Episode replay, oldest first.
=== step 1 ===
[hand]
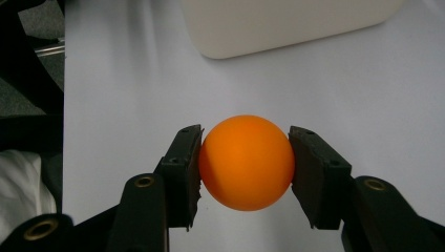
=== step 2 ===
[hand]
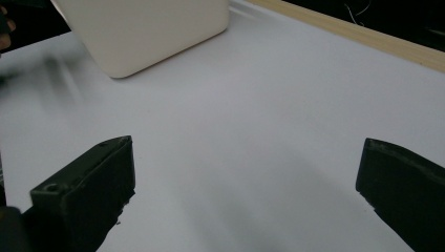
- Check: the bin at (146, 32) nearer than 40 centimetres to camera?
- Yes
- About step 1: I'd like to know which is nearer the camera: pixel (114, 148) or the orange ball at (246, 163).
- The orange ball at (246, 163)
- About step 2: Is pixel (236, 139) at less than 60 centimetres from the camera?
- Yes
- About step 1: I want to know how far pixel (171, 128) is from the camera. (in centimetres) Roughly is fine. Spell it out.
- Twenty-four centimetres
